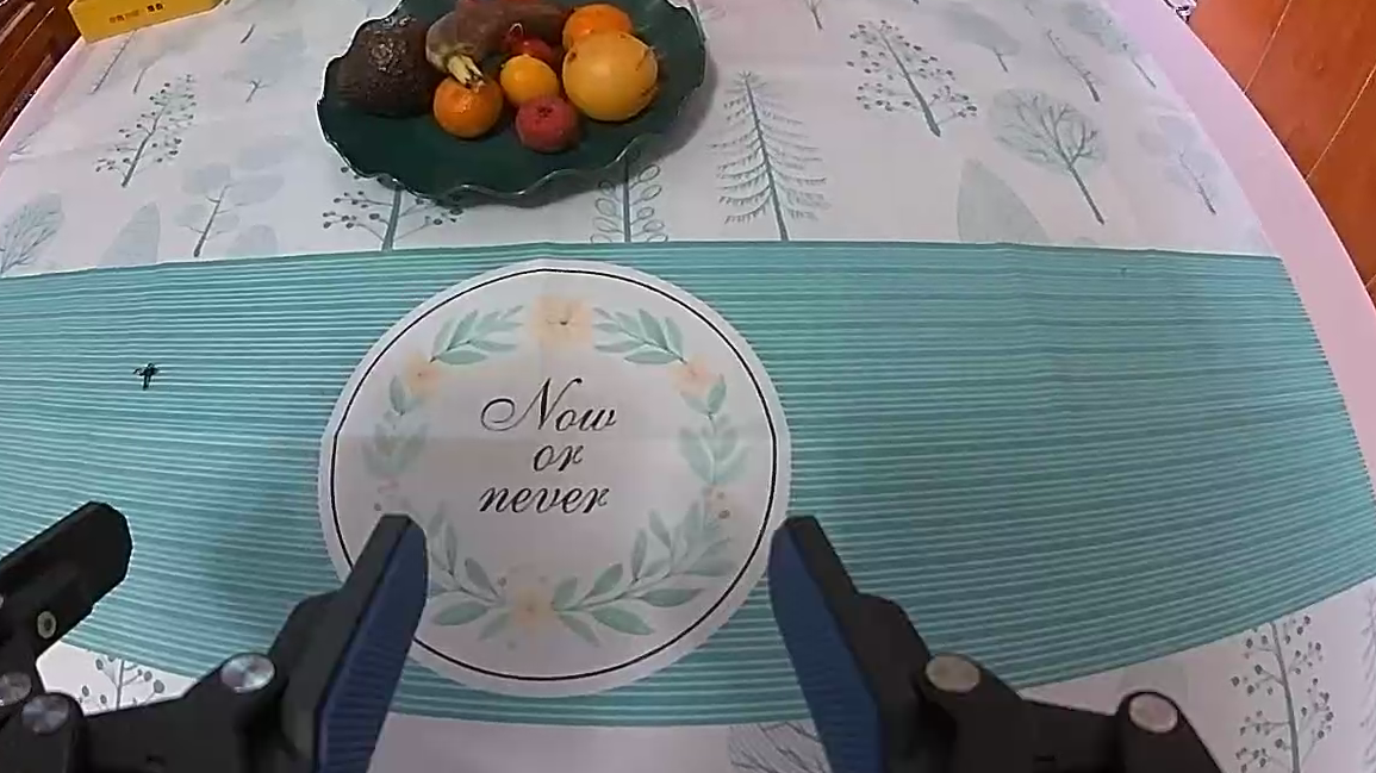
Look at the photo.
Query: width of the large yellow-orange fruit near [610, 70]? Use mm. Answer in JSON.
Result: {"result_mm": 53}
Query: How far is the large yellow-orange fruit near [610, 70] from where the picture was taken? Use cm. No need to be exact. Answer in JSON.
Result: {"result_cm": 38}
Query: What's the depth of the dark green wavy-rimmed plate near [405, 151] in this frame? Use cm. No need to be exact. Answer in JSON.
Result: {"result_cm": 41}
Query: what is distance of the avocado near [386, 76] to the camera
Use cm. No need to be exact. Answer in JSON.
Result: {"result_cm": 40}
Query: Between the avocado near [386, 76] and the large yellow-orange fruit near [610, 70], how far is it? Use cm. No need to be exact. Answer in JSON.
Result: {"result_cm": 13}
